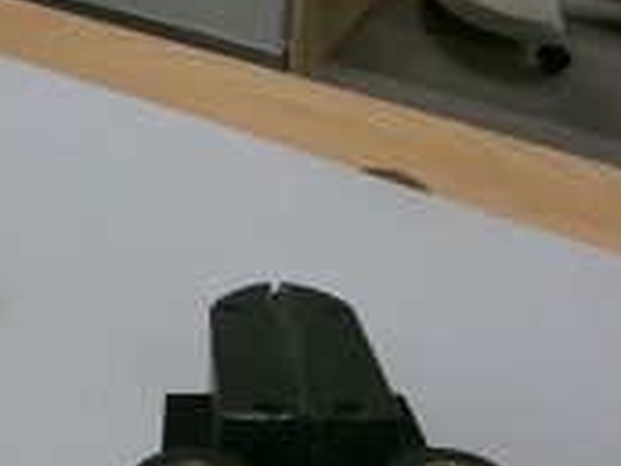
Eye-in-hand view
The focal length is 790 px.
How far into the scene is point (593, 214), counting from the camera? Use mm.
393 millimeters.
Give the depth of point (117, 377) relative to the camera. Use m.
0.267 meters.
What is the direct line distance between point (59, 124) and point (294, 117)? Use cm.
12.8 centimeters.
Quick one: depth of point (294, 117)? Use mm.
440 millimeters.
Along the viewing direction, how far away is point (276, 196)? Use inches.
14.0 inches.
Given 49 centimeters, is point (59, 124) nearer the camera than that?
Yes.
